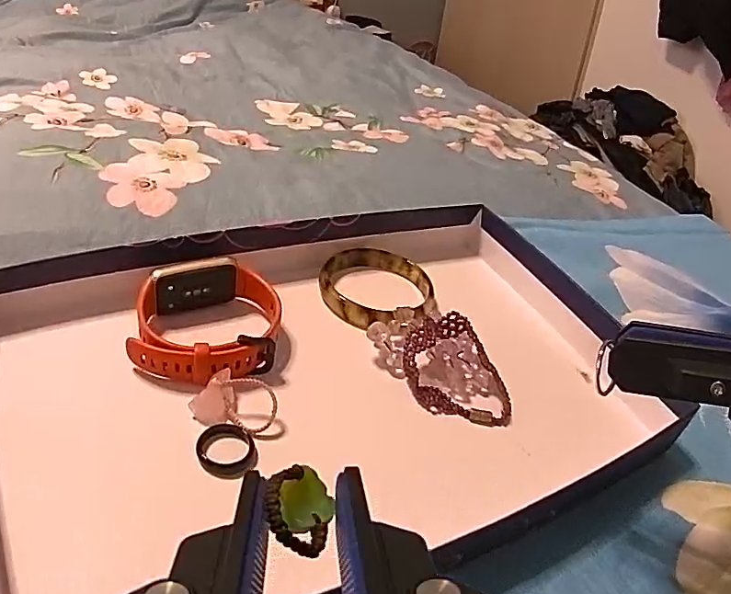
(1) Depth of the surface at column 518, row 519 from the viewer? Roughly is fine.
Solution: 178 mm
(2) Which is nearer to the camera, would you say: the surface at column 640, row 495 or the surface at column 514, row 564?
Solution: the surface at column 514, row 564
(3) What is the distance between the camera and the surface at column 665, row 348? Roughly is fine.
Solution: 163 mm
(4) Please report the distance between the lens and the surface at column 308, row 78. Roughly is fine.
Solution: 989 mm
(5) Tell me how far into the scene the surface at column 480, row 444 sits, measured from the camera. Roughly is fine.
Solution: 235 mm
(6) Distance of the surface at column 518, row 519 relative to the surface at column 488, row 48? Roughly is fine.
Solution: 2457 mm
